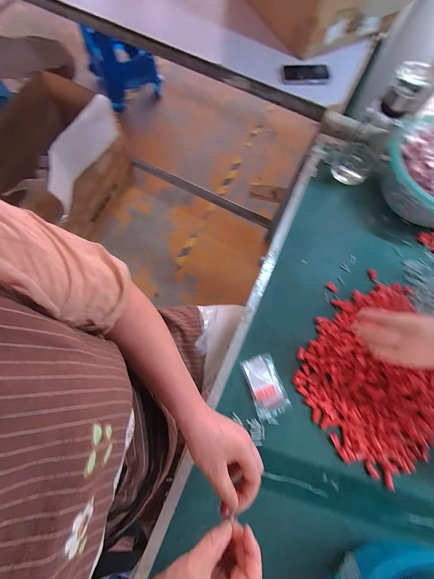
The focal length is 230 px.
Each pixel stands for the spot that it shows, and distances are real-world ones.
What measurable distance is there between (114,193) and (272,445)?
1.37m

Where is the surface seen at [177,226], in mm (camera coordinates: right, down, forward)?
(-242, -384, 1416)

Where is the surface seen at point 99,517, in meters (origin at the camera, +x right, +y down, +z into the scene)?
(-0.103, 0.200, 0.204)

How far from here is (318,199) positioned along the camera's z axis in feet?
1.97

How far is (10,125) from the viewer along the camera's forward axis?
98.5cm

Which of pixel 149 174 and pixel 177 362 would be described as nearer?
pixel 177 362

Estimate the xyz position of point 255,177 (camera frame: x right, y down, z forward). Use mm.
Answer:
(251, -729, 1523)

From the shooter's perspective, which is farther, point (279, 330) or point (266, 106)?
point (266, 106)

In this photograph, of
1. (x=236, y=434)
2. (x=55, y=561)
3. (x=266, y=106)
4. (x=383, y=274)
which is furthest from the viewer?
(x=266, y=106)

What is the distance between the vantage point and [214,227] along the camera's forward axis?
138.1 cm

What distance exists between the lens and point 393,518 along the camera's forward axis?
15.82 inches

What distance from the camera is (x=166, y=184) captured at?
1430mm

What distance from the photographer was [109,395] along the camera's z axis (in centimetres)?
21.1

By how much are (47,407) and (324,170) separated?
0.74m

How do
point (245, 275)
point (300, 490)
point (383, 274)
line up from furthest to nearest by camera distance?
point (245, 275)
point (383, 274)
point (300, 490)

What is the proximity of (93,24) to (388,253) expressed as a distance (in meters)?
1.13

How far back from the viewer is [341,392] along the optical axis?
0.45 m

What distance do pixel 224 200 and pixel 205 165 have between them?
0.51 metres

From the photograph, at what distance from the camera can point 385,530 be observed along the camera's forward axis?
15.30 inches

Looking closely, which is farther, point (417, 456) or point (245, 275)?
point (245, 275)

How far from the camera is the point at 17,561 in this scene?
14.5cm

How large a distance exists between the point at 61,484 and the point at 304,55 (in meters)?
1.12

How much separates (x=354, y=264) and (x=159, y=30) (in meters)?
1.24
